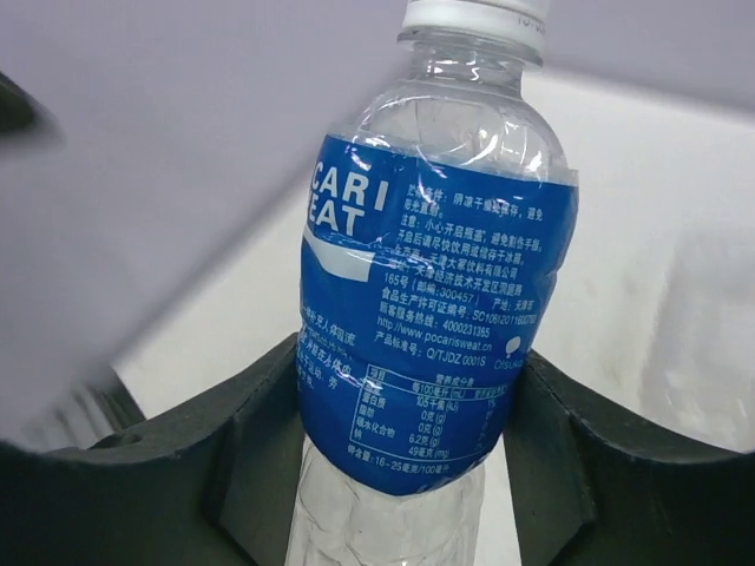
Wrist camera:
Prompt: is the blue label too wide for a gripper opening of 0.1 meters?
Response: No

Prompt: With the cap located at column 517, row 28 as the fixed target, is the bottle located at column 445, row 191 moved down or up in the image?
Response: Up

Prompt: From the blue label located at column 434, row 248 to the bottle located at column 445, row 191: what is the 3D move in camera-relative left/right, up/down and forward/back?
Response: 0.002 meters right, then 0.011 meters up, then 0.002 meters back

